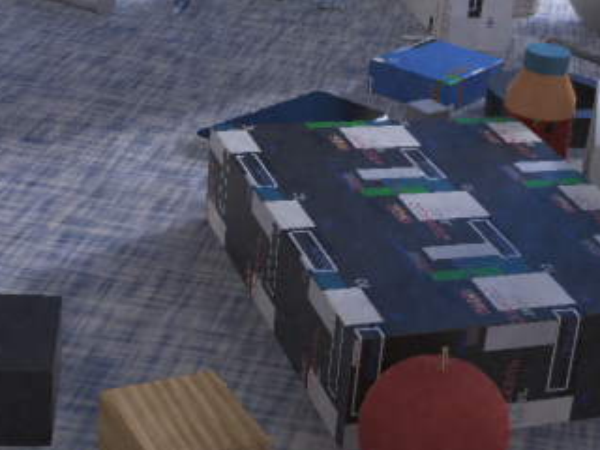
<question>Which sits in front relative to the camera, pixel 280,242 or the box @ 434,74?</question>
<answer>Pixel 280,242.</answer>
<question>Which lies at the greater depth: pixel 495,304 or pixel 345,165?</question>
<answer>Pixel 345,165.</answer>
<question>I'd like to know how much farther pixel 389,60 is than pixel 473,347 from where the camera is.</question>
<answer>Approx. 44.1 cm.</answer>
<question>The box @ 434,74 from pixel 389,60, distance?</question>
<answer>Approx. 4.0 cm.</answer>
<question>Depth of pixel 477,154 from the viewer?</question>
<answer>Approx. 80.9 cm.</answer>
<question>Tell me how far into the scene pixel 357,267 sits, measured from the camera.</question>
<answer>Approx. 66.2 cm.</answer>
<question>How far from pixel 357,267 is pixel 345,165?</question>
<answer>Approx. 12.6 cm.</answer>
<question>how far pixel 473,347 from pixel 495,304</question>
<answer>Approx. 2.8 cm.</answer>
